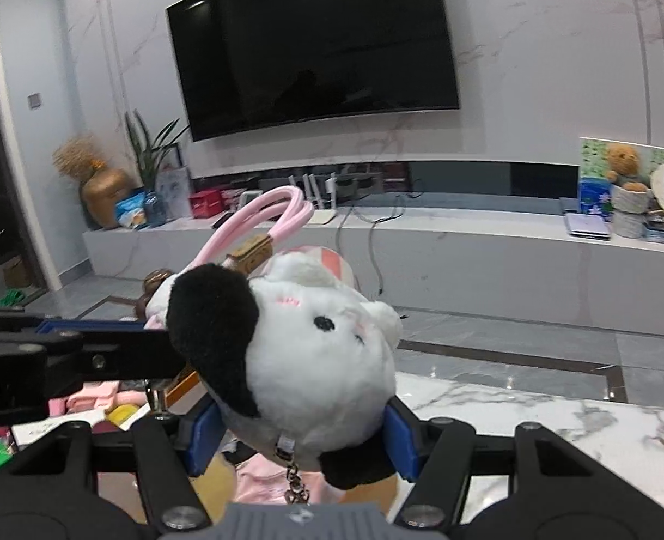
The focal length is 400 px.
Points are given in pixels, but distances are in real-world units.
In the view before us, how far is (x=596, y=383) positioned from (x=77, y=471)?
48.43 inches

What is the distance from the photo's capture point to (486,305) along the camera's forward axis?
4.338 feet

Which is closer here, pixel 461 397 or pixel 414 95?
pixel 461 397

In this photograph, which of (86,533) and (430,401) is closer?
(86,533)

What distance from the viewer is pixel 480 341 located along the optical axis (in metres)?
1.230

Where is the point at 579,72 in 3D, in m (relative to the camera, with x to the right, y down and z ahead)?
(0.846, -0.683, 1.078)

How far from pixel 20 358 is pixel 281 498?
0.907ft

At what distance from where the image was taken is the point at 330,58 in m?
1.344

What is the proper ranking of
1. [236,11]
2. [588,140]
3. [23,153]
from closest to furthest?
[588,140]
[236,11]
[23,153]

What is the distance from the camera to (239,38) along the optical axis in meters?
1.440

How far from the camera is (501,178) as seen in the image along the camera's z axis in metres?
1.406

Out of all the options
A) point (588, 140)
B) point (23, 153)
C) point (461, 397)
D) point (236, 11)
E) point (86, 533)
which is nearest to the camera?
point (86, 533)

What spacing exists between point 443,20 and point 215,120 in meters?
1.034

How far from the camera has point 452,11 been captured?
117.9 centimetres

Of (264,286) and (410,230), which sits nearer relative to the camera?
(264,286)

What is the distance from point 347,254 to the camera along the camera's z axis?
58.29 inches

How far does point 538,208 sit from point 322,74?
92.9 cm

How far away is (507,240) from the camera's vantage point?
120.5 centimetres

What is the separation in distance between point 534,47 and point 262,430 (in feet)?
4.843

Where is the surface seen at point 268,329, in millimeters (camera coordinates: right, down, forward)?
(-18, 17, 118)

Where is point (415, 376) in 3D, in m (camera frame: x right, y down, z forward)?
(0.111, 0.138, 0.519)

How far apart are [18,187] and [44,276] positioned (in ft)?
2.052

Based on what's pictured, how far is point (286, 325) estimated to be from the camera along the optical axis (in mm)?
119
